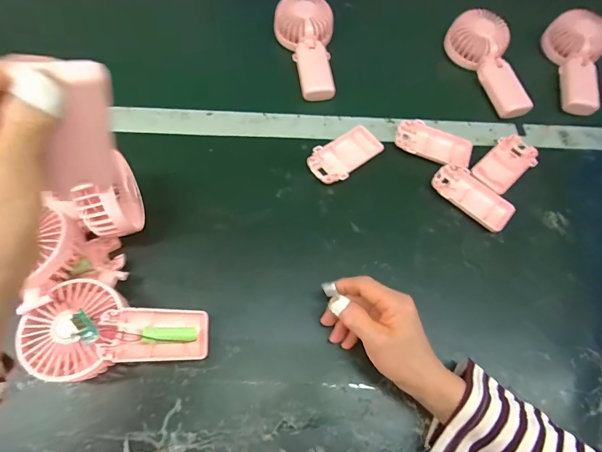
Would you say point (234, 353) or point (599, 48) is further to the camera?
point (599, 48)

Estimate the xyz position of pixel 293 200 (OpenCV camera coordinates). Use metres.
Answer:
(-0.009, -0.031, 0.440)

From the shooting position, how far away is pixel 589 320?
0.395 meters

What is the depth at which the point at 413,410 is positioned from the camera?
351 mm

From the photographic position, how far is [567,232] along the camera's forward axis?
1.461 ft

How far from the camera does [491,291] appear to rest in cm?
40.7

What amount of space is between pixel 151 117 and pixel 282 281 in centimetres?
27.2

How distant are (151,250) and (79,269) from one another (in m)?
0.072

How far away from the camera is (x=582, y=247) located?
437 millimetres

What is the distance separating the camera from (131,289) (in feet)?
1.273

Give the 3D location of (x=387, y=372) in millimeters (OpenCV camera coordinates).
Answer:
(74, 126, 314)

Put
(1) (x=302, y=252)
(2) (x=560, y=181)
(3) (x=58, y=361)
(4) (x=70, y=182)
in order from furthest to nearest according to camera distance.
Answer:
(2) (x=560, y=181)
(1) (x=302, y=252)
(3) (x=58, y=361)
(4) (x=70, y=182)

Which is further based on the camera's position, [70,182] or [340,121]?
[340,121]

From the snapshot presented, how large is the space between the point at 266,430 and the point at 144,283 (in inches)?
7.73

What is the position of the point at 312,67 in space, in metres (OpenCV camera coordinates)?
(0.016, -0.230, 0.531)

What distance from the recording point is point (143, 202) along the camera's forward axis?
423 millimetres

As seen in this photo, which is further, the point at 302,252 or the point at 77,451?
the point at 302,252

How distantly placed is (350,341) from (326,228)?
13.0 centimetres

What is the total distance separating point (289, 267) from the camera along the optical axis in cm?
42.3

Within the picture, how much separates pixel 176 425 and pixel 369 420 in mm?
178

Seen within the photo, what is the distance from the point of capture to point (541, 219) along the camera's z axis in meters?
0.456

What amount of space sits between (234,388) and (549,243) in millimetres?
398

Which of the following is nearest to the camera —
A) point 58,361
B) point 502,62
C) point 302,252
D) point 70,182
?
point 70,182
